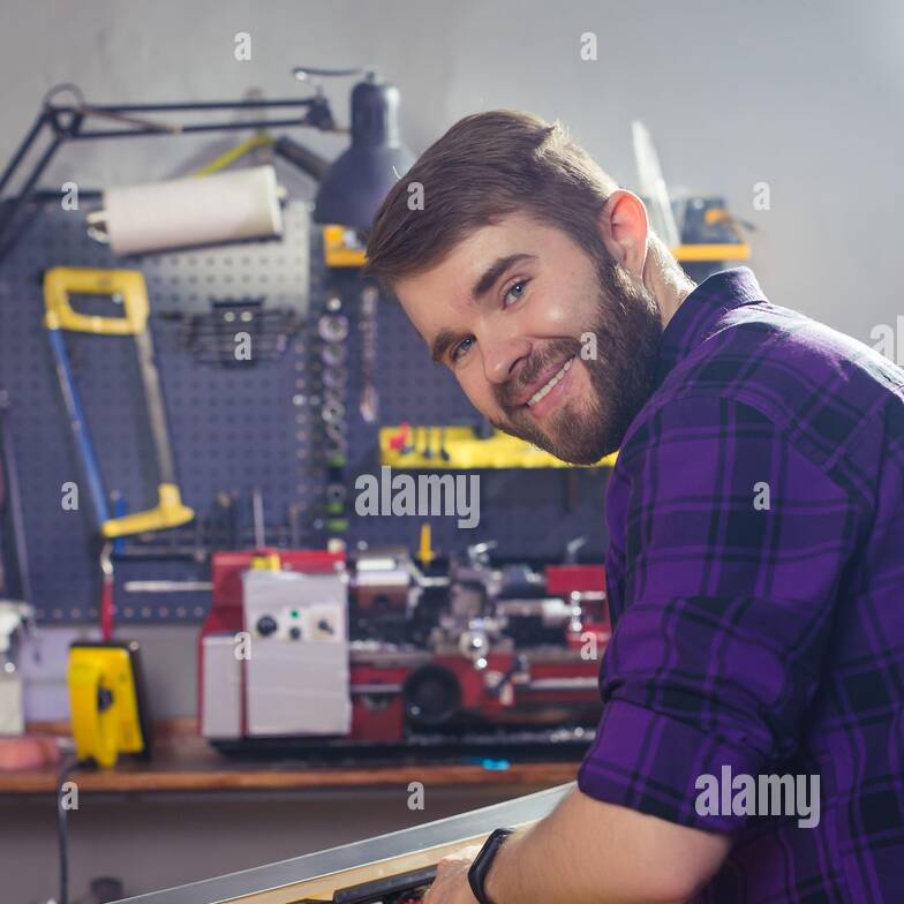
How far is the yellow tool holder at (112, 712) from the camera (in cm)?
266.4
